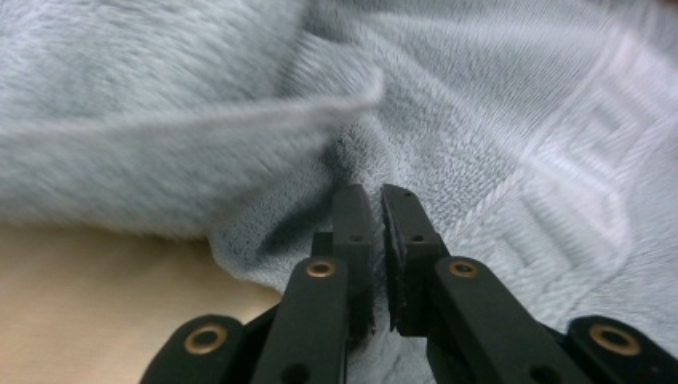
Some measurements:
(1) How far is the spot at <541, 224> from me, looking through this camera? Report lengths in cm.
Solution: 15.4cm.
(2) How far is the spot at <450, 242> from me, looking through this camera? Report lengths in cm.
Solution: 13.6cm.
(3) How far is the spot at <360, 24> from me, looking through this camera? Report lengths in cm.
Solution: 19.0cm.
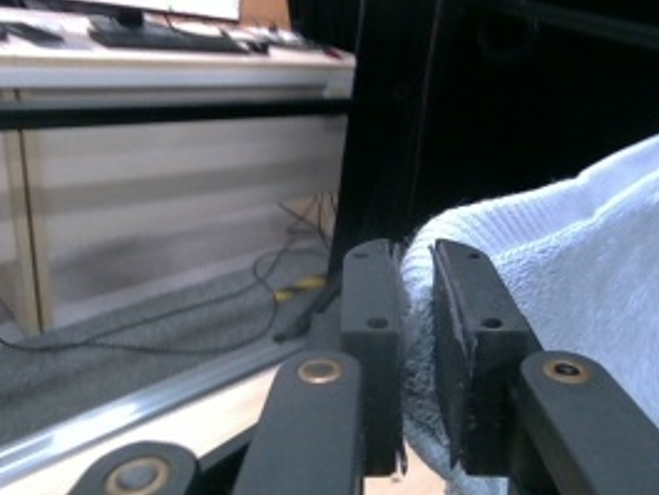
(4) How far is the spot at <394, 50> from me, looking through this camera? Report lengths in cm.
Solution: 152.4cm.
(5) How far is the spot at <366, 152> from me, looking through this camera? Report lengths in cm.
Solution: 162.0cm.
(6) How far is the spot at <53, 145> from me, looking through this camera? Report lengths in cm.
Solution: 136.2cm.
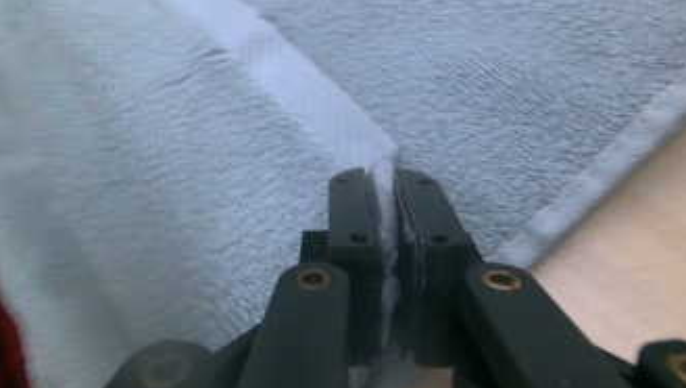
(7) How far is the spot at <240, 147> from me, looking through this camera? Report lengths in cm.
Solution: 14.5cm.
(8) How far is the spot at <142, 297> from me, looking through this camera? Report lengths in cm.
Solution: 12.7cm.
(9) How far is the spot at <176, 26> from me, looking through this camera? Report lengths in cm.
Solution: 18.2cm.
